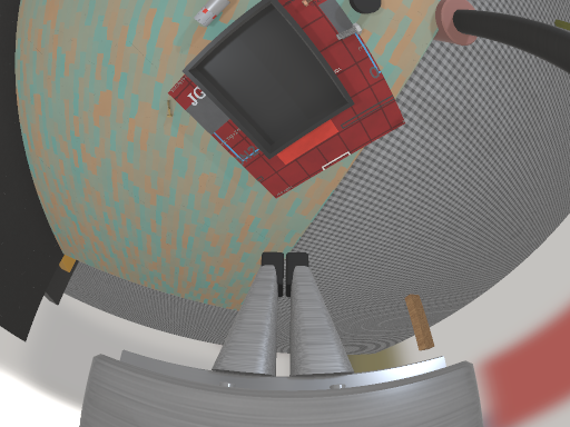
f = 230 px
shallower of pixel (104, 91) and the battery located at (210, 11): the battery located at (210, 11)
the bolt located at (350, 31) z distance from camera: 25.8 centimetres
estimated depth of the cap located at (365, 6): 22.2 centimetres
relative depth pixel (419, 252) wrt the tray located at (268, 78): 160.0 centimetres
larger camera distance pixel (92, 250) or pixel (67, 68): pixel (92, 250)
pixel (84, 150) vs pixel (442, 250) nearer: pixel (84, 150)
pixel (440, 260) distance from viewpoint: 204.5 centimetres
